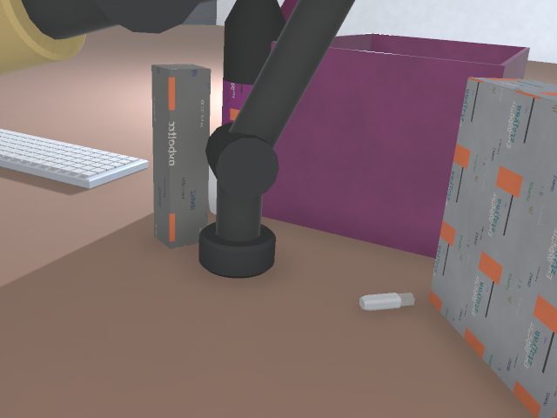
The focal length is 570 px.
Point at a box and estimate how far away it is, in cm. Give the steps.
Pixel: (180, 151)
Edges: (181, 64), (181, 246)
Span in the image = 246 − 64 = 182 px
Actual span ≈ 19.7 cm
Depth = focal length × actual span ÷ span in the image = 570 × 19.7 ÷ 182 = 61.7 cm
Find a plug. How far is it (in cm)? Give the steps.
Pixel: (385, 300)
Edges: (359, 303), (414, 298)
Span in the image = √((414 − 359)² + (303 − 298)²) = 55 px
Actual span ≈ 5.4 cm
Depth = focal length × actual span ÷ span in the image = 570 × 5.4 ÷ 55 = 56.0 cm
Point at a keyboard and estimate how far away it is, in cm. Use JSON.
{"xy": [64, 160], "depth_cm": 85.9}
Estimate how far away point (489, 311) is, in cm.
45.7
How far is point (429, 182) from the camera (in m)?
0.628
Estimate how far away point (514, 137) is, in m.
0.422
